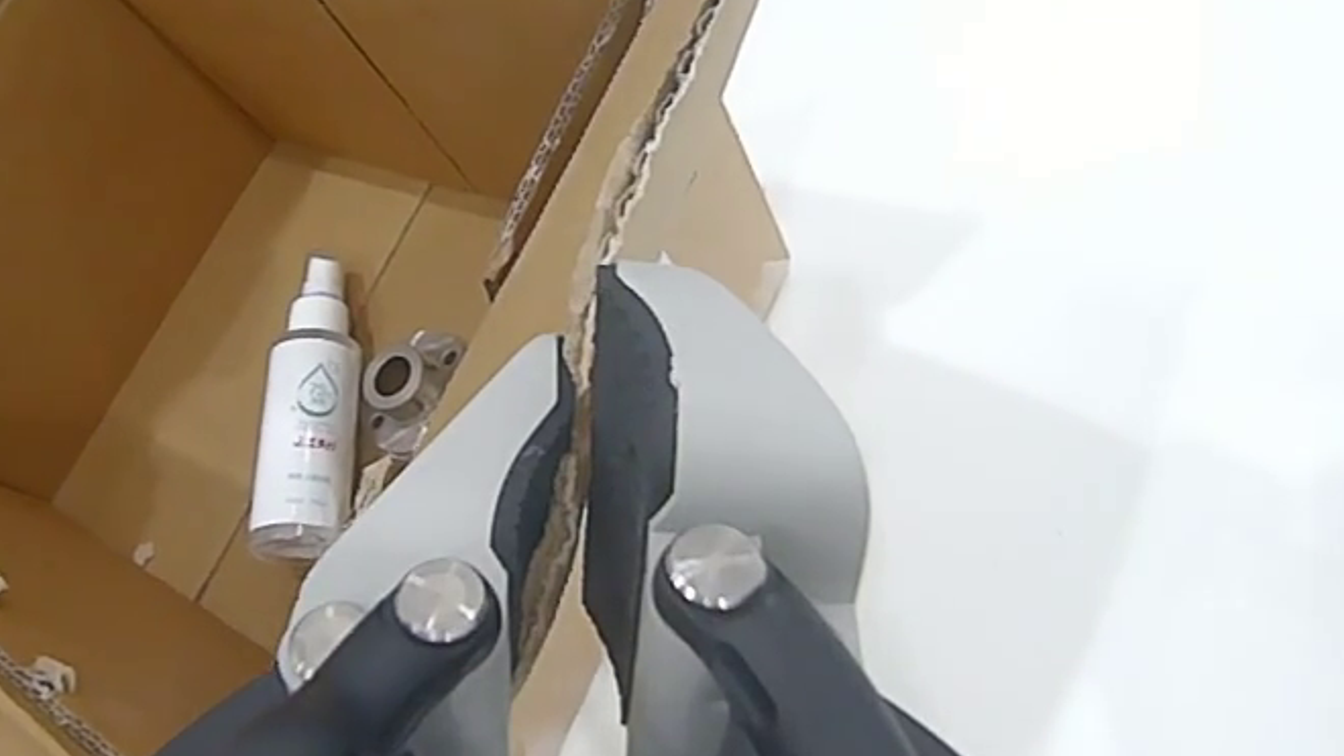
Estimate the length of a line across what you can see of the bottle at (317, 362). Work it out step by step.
Real span: about 12.8 cm
Edge pixels: (294, 558), (330, 257)
Span in pixels = sqrt((330 - 294)^2 + (558 - 257)^2) = 303 px
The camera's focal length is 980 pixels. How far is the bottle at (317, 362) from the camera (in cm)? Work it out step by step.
Depth = focal length * real span / span in pixels = 980 * 12.8 / 303 = 41.4 cm
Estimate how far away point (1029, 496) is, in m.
0.32
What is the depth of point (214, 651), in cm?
36.2
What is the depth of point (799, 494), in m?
0.10
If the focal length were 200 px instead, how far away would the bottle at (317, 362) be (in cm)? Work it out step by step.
Depth = focal length * real span / span in pixels = 200 * 12.8 / 303 = 8.4 cm
